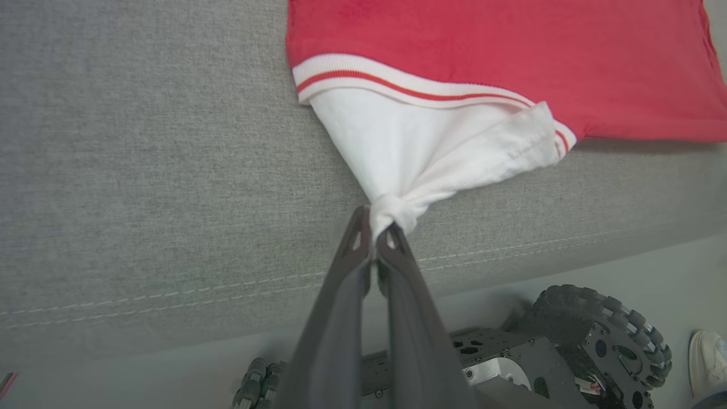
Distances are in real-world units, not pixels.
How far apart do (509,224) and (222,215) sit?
0.174 metres

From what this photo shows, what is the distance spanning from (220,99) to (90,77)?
0.056 metres

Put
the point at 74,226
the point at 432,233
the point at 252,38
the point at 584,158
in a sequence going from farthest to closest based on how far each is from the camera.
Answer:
the point at 584,158 → the point at 432,233 → the point at 252,38 → the point at 74,226

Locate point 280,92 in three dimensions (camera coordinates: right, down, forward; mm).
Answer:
(-43, -53, 142)

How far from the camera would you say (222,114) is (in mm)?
133

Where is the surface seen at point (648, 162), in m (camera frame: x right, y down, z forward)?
(0.239, -0.028, 0.222)

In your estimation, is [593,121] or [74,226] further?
[593,121]

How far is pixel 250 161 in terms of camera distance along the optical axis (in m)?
0.134

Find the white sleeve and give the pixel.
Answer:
[409, 147]

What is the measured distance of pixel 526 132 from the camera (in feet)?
0.472

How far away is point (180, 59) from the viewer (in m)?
0.130

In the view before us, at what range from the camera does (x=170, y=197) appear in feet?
0.405

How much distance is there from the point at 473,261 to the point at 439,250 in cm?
3.2

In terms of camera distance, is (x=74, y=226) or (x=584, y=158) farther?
(x=584, y=158)

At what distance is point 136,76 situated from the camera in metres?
0.124

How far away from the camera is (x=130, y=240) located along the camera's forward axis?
12.1 cm

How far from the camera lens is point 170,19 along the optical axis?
13.1 centimetres
